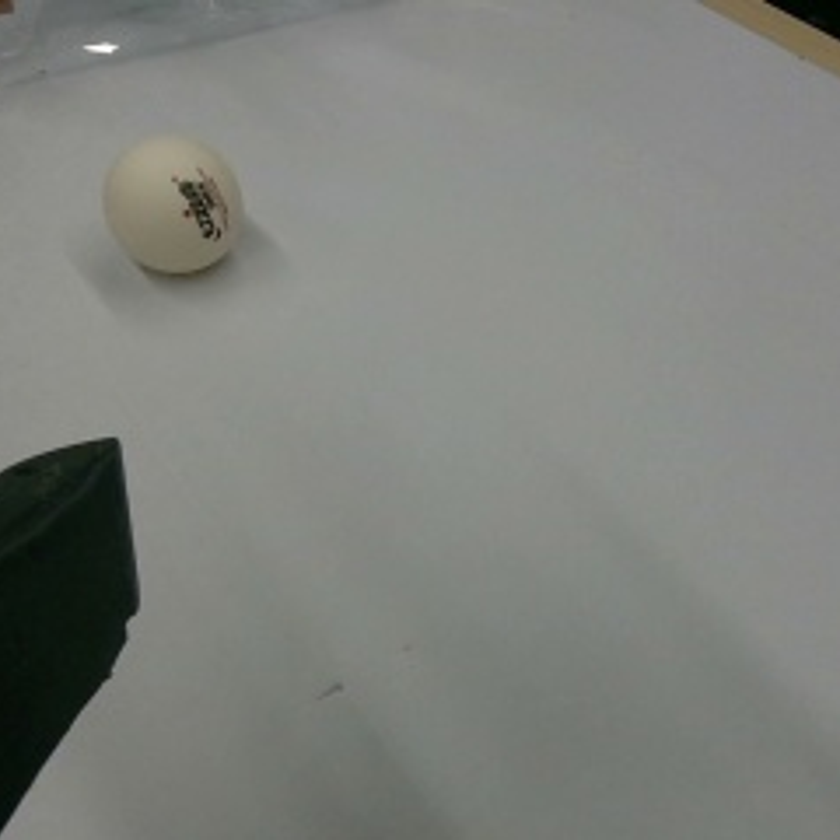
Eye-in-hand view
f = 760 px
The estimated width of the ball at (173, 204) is 1.5 inches.
